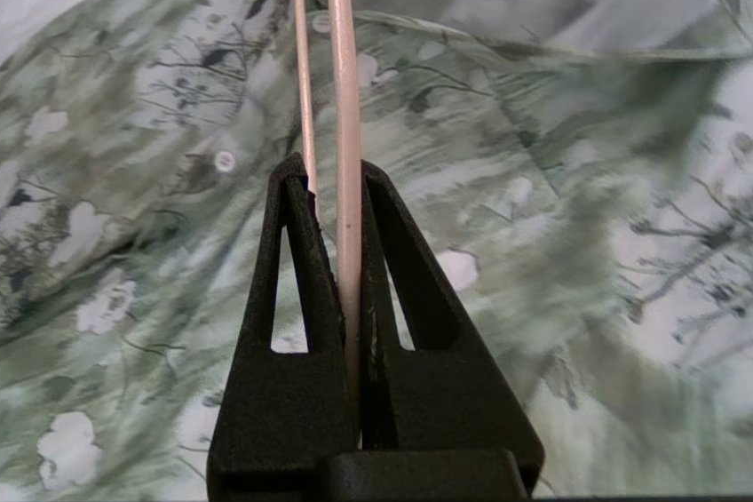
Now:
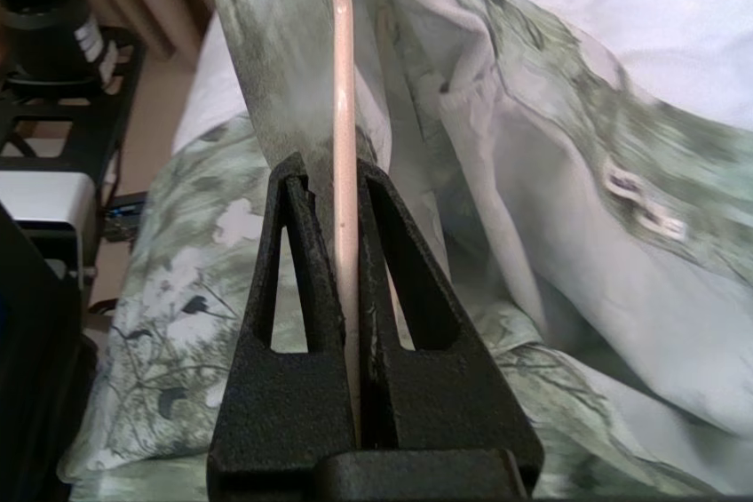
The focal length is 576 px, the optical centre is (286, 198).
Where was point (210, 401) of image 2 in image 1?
[53, 264]
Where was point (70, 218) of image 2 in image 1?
out of view
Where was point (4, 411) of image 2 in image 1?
out of view
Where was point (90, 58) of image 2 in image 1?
out of view
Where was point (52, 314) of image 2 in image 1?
out of view
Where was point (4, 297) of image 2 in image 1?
out of view
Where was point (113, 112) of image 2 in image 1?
out of view
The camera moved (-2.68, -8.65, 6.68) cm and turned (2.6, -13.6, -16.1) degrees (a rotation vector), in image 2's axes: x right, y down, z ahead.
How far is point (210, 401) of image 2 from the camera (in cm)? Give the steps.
Match in image 1: (53, 264)
Lens distortion: small
Without the rotation = (53, 264) rotated by (-2.6, 13.6, 16.1) degrees = (187, 240)
Disparity in y = 240 − 401 = -161 px
Pixels from centre = 240 − 198 = 42 px
Depth = (focal length × move down − pixels from centre × move ahead) / disparity = (576 × (-8.65) − 42 × 6.68) / (-161) = (-4982.4 − 280.56) / (-161) = -5262.96 / (-161) = 32.7 cm
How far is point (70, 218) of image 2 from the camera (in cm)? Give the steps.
Match in image 1: out of view, so can't triangulate
Depth ≈ 49.6 cm
